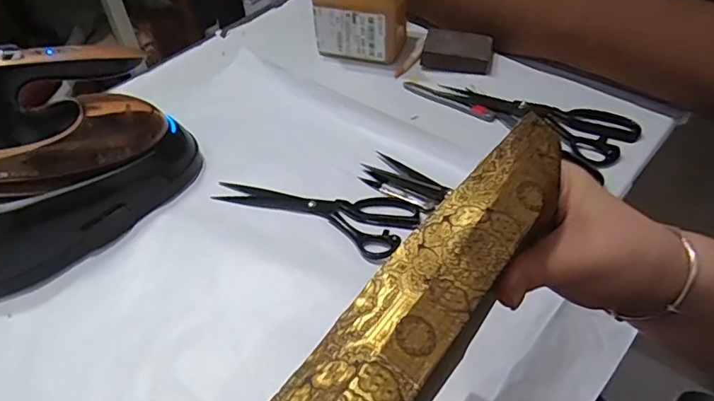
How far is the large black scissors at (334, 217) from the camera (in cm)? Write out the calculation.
Edges: (221, 183), (395, 251)
Actual size across the line of sight ≈ 21.7 cm
Size in pixels = √((395 − 221)² + (251 − 183)²) = 187 px
Focal length ≈ 500 px
Depth = focal length × actual size ÷ size in pixels = 500 × 21.7 ÷ 187 = 58.0 cm
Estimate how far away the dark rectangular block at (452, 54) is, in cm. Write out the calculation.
Edges: (422, 48), (493, 55)
Actual size across the line of sight ≈ 10.6 cm
Size in pixels = √((493 − 422)² + (55 − 48)²) = 71 px
Depth = focal length × actual size ÷ size in pixels = 500 × 10.6 ÷ 71 = 74.6 cm
